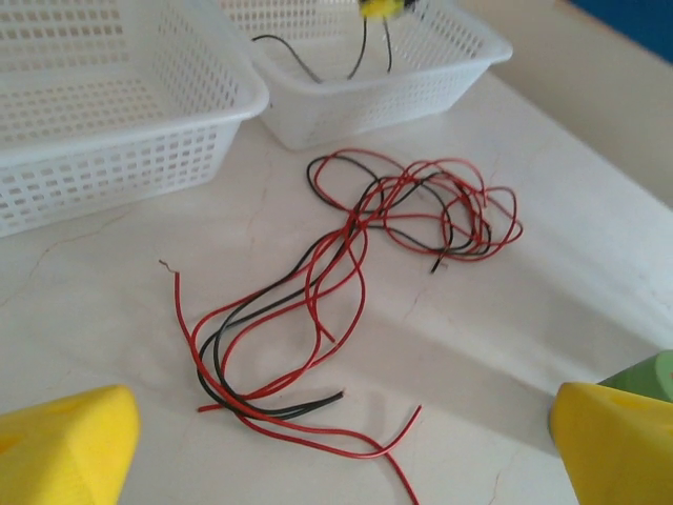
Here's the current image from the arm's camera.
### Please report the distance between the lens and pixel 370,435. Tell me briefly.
That's 28.9 cm.

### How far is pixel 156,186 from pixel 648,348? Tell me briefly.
I'd say 48.7 cm.

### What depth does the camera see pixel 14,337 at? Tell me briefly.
Its depth is about 27.2 cm.

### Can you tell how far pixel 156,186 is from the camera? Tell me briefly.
Roughly 34.8 cm.

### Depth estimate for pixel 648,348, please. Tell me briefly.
It's roughly 40.4 cm from the lens.

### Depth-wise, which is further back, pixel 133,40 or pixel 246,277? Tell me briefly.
Pixel 133,40, by depth.

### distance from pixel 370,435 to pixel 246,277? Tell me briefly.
Just about 15.6 cm.

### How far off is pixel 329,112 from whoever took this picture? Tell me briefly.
Estimated at 39.8 cm.

